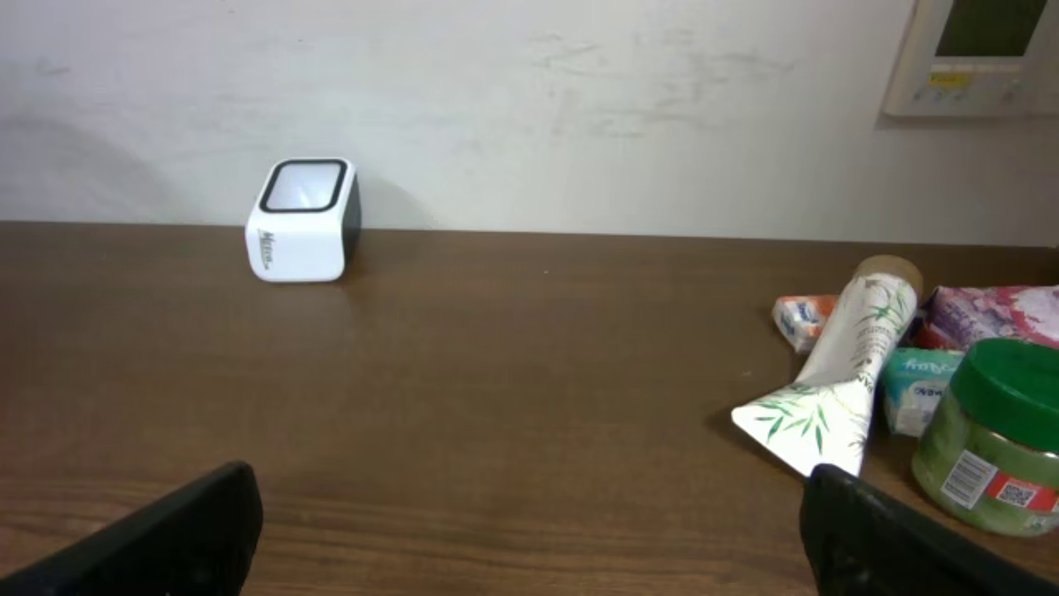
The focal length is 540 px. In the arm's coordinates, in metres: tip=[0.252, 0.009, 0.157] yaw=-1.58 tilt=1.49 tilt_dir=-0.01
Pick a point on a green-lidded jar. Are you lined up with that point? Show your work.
Green-lidded jar: at (987, 461)
Going straight down, the gripper lands: below the picture
Error right in the picture ≈ 0.230 m
Error up in the picture ≈ 0.128 m
Picture right, in the arm's axes = (cos(yaw), sin(yaw)) = (cos(-1.58), sin(-1.58)) = (-0.009, -1.000)
Picture up, in the arm's axes = (-sin(yaw), cos(yaw)) = (1.000, -0.009)
Move = error right * picture right + error up * picture up = 0.230 * (-0.009, -1.000) + 0.128 * (1.000, -0.009) = (0.126, -0.231) m
Target = tip + move = (0.252, 0.009) + (0.126, -0.231) = (0.378, -0.222) m
Length of the move = sqrt(0.126^2 + (-0.231)^2) = 0.263 m
Lined up (within 0.02 m)? 0.263 >= 0.02, so no
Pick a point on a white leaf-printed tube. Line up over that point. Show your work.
White leaf-printed tube: at (806, 421)
Going straight down, the gripper lands: below the picture
Error right in the picture ≈ 0.165 m
Error up in the picture ≈ 0.176 m
Picture right, in the arm's axes = (cos(yaw), sin(yaw)) = (cos(-1.58), sin(-1.58)) = (-0.009, -1.000)
Picture up, in the arm's axes = (-sin(yaw), cos(yaw)) = (1.000, -0.009)
Move = error right * picture right + error up * picture up = 0.165 * (-0.009, -1.000) + 0.176 * (1.000, -0.009) = (0.175, -0.167) m
Target = tip + move = (0.252, 0.009) + (0.175, -0.167) = (0.427, -0.158) m
Length of the move = sqrt(0.175^2 + (-0.167)^2) = 0.242 m
Lined up to begin with (within 0.02 m)? 0.242 >= 0.02, so no
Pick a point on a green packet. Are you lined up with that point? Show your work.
Green packet: at (917, 373)
Going straight down, the gripper lands: below the picture
Error right in the picture ≈ 0.260 m
Error up in the picture ≈ 0.221 m
Picture right, in the arm's axes = (cos(yaw), sin(yaw)) = (cos(-1.58), sin(-1.58)) = (-0.009, -1.000)
Picture up, in the arm's axes = (-sin(yaw), cos(yaw)) = (1.000, -0.009)
Move = error right * picture right + error up * picture up = 0.260 * (-0.009, -1.000) + 0.221 * (1.000, -0.009) = (0.219, -0.262) m
Target = tip + move = (0.252, 0.009) + (0.219, -0.262) = (0.471, -0.253) m
Length of the move = sqrt(0.219^2 + (-0.262)^2) = 0.341 m
Lined up (within 0.02 m)? 0.341 >= 0.02, so no
